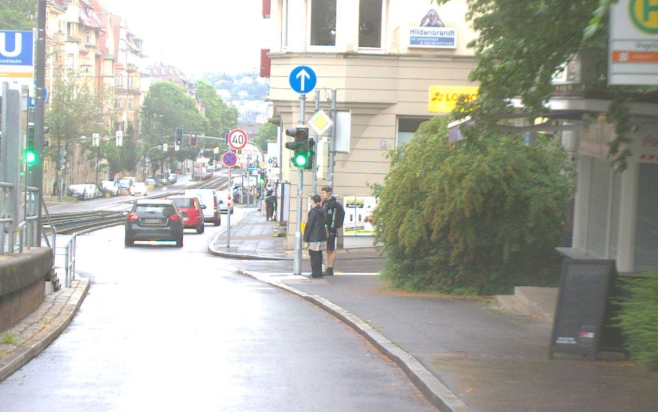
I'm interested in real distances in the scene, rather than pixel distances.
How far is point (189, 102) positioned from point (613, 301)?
3475 cm

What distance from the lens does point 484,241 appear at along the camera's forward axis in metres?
32.2

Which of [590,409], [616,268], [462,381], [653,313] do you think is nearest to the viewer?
[590,409]

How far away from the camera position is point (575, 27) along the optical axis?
19290mm

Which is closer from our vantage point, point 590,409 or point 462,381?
point 590,409

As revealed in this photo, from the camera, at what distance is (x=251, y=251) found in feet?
166

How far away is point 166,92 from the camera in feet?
175

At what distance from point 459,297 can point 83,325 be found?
907cm

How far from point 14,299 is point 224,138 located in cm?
3222

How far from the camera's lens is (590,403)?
14.7 m

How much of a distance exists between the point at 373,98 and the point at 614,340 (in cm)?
3210

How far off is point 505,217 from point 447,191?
4.07 ft

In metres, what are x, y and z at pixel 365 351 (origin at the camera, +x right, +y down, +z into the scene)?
(0.41, 1.61, 21.49)

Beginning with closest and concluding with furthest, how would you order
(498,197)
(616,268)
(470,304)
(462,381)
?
(462,381) → (616,268) → (470,304) → (498,197)

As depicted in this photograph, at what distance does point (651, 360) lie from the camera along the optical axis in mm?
18110

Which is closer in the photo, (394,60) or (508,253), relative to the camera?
(508,253)

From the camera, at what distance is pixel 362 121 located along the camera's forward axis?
1728 inches

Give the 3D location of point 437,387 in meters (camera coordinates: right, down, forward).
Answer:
(0.93, 1.55, 16.52)

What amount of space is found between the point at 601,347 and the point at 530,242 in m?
13.0

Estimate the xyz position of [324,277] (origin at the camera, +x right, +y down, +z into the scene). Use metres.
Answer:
(-0.09, 1.43, 38.37)

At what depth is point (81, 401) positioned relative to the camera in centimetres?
1561

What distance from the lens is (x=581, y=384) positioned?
16.5m

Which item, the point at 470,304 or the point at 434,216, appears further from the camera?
the point at 434,216
